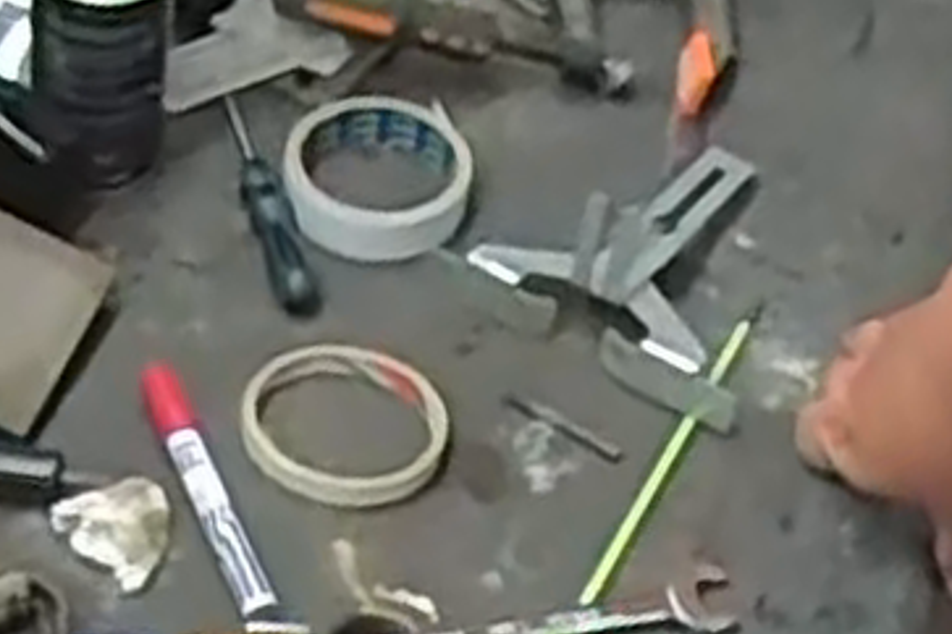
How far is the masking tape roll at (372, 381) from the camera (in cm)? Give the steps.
Edges: (239, 430), (453, 432)
True span ≈ 9.3 cm
Apparent span = √((453 - 239)² + (432 - 430)²) = 214 px
Focal length ≈ 1890 px
Depth = focal length · true span / apparent span = 1890 · 9.3 / 214 = 82.1 cm
